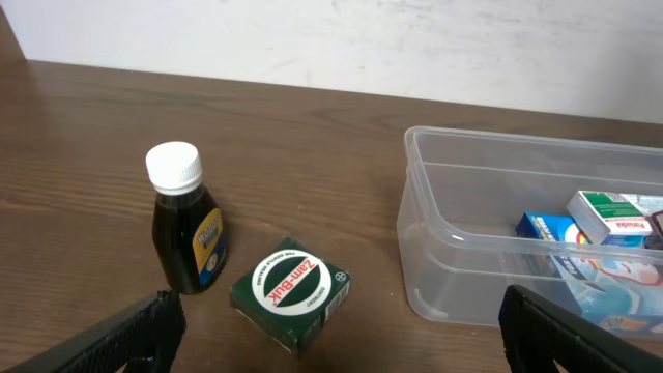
Report the vector from the camera to the bottle as three numbers in cm, with axes x right, y up, z backward. (-9.4, -2.4, -21.5)
